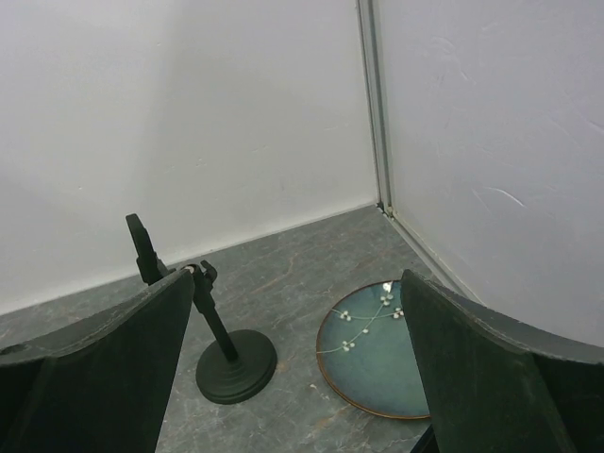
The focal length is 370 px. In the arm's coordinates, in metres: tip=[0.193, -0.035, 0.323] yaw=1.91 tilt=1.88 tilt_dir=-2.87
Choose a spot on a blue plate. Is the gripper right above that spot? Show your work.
Blue plate: pixel (365, 358)
Spot straight below the gripper: below the image
Offset right in the image ≈ 0.020 m
Offset up in the image ≈ 0.199 m
Image right, in the arm's axes = (cos(yaw), sin(yaw)) = (cos(1.91), sin(1.91)) = (-0.333, 0.943)
Image up, in the arm's axes = (-sin(yaw), cos(yaw)) = (-0.943, -0.333)
Move = offset right × image right + offset up × image up = 0.020 × (-0.333, 0.943) + 0.199 × (-0.943, -0.333) = (-0.194, -0.047) m
Goal = tip + move = (0.193, -0.035) + (-0.194, -0.047) = (-0.001, -0.082) m
Length of the move = √((-0.194)² + (-0.047)²) = 0.200 m
Lined up (within 0.02 m)? 0.200 ≥ 0.02, so no
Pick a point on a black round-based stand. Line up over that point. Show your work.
Black round-based stand: pixel (225, 381)
Spot straight below the gripper: below the image
Offset right in the image ≈ -0.163 m
Offset up in the image ≈ 0.186 m
Image right, in the arm's axes = (cos(yaw), sin(yaw)) = (cos(1.91), sin(1.91)) = (-0.333, 0.943)
Image up, in the arm's axes = (-sin(yaw), cos(yaw)) = (-0.943, -0.333)
Move = offset right × image right + offset up × image up = -0.163 × (-0.333, 0.943) + 0.186 × (-0.943, -0.333) = (-0.121, -0.216) m
Goal = tip + move = (0.193, -0.035) + (-0.121, -0.216) = (0.072, -0.251) m
Length of the move = √((-0.121)² + (-0.216)²) = 0.248 m
Lined up to begin with (within 0.02 m)? 0.248 ≥ 0.02, so no
